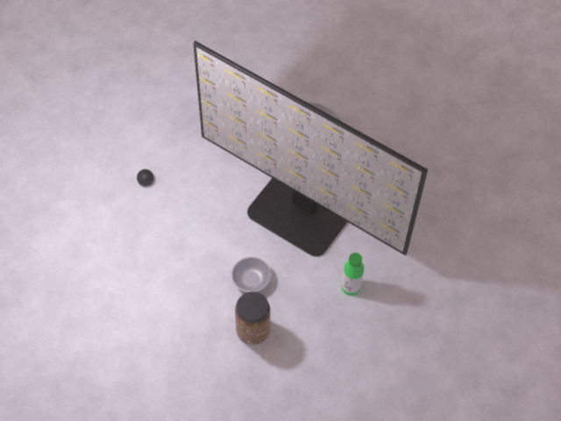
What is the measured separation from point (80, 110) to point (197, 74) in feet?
1.618

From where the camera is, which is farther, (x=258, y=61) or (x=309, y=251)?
(x=258, y=61)

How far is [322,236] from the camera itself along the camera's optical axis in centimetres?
250.9

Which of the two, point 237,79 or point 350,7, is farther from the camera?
point 350,7

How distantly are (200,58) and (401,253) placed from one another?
632mm

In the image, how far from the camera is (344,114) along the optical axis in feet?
8.869

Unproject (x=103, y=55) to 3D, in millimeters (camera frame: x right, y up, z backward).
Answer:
(-470, 412, -2790)

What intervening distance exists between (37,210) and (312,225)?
669 millimetres

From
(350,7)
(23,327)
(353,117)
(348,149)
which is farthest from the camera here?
(350,7)

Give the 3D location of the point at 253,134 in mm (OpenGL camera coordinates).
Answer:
(-61, 173, -2389)

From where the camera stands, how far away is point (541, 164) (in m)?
2.633

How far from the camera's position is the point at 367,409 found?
2.303m

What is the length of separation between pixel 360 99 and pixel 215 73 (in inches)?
22.22

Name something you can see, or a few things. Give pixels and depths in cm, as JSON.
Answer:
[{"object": "ball", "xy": [145, 177], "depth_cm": 255.2}, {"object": "jar", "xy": [252, 317], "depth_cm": 227.3}]

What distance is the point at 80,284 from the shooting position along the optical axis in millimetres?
2447

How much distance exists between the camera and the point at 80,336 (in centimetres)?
238.1

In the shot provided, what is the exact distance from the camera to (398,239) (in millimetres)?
2358

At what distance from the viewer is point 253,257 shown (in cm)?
245.7
